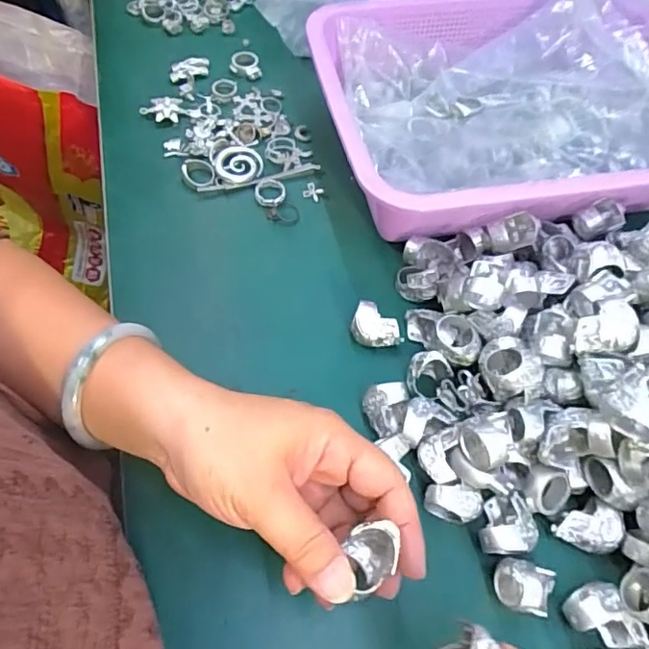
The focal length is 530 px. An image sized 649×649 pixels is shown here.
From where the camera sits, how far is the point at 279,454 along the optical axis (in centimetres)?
23.6

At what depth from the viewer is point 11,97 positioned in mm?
539

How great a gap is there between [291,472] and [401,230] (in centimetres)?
20.2

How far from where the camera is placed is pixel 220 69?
18.86 inches

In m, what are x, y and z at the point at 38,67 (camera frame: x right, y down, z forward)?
(-0.360, -0.323, 0.616)

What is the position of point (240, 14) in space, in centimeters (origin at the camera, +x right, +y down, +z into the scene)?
(-8.8, -32.5, 53.1)

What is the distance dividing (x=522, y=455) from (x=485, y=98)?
0.949 feet

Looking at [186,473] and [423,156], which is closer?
[186,473]

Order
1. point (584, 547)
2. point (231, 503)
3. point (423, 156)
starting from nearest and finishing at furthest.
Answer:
1. point (231, 503)
2. point (584, 547)
3. point (423, 156)

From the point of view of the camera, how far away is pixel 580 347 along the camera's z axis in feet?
1.003

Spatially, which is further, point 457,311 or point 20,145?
point 20,145

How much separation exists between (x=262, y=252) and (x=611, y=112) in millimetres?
289

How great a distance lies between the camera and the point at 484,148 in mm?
401

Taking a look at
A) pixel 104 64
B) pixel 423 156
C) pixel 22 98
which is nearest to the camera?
pixel 423 156

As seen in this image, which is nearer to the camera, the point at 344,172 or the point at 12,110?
the point at 344,172

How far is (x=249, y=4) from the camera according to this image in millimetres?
535

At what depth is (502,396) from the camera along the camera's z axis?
1.086 feet

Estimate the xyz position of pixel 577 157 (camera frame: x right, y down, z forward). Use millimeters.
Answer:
(187, -127, 414)

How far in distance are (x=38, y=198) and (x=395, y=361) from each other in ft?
2.014

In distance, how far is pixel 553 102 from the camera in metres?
0.430

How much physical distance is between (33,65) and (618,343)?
0.692 m

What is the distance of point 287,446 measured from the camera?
0.781 feet

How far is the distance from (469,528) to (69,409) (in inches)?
8.95
